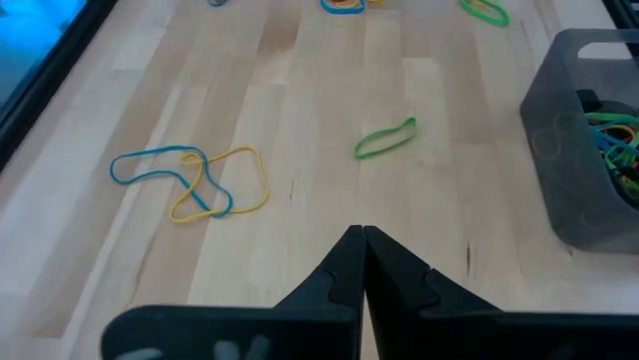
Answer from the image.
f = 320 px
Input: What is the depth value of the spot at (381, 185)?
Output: 12.6 in
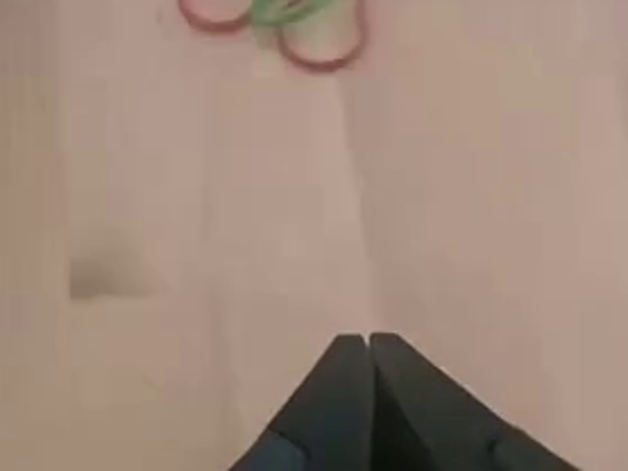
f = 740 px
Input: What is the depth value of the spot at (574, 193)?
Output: 9.2 in
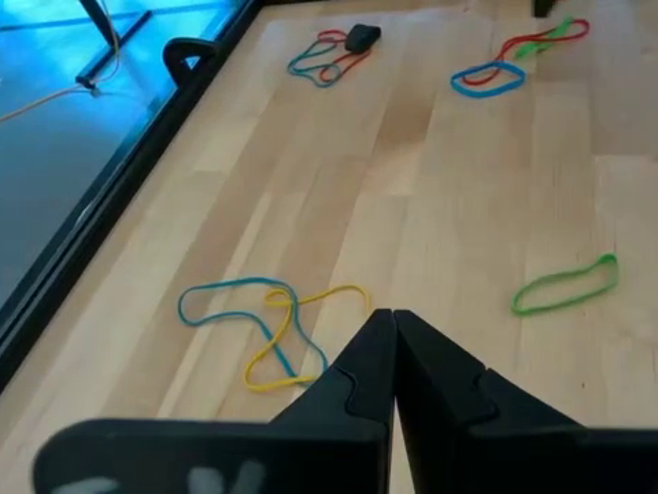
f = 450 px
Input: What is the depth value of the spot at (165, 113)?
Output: 20.5 in
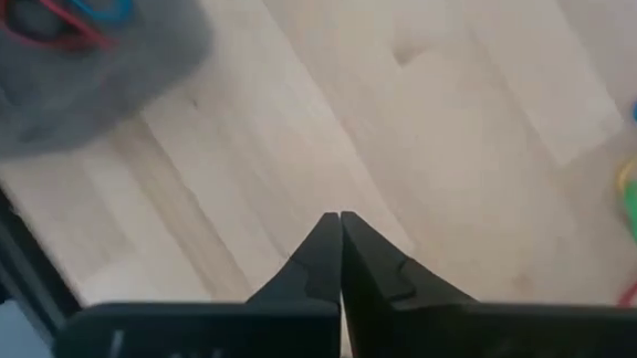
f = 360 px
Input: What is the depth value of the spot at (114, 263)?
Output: 8.2 in
